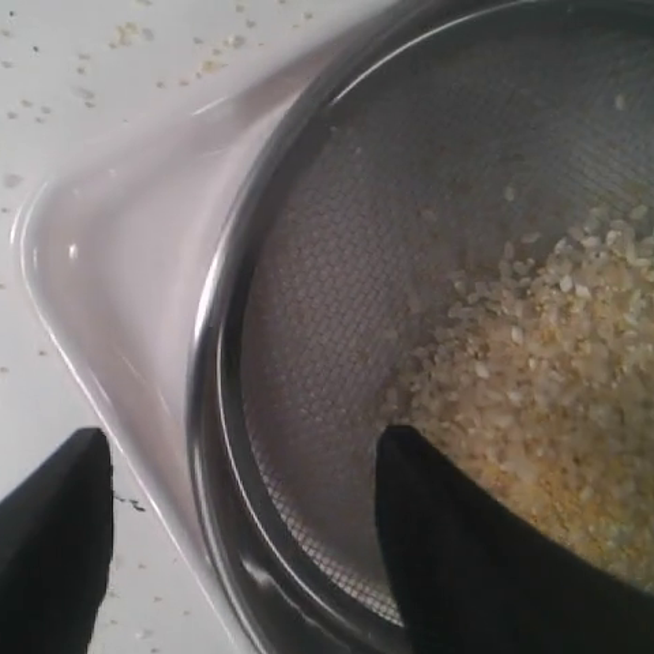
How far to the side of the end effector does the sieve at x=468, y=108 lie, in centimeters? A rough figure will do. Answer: 6 to the right
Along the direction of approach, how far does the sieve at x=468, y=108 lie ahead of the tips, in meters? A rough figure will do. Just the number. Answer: 0.09
